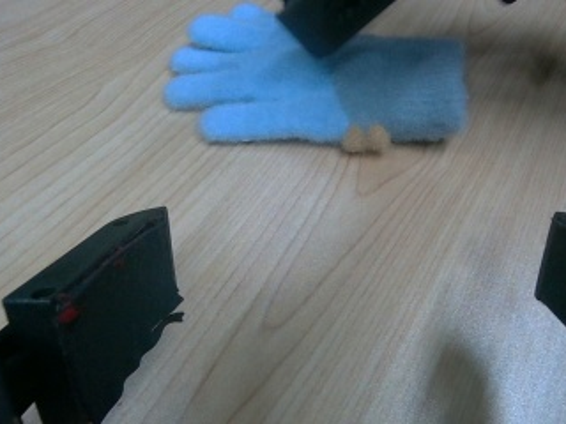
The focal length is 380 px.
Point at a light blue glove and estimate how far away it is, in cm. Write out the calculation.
Location: (317, 83)
Edges: (176, 72), (464, 76)
Size in the image = √((464 − 176)² + (76 − 72)²) = 288 px
Actual size ≈ 13.0 cm
Distance from the camera = focal length × actual size / size in the image = 380 × 13.0 / 288 = 17.2 cm
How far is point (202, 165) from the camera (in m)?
0.148
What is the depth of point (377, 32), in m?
0.206
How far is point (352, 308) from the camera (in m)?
0.116
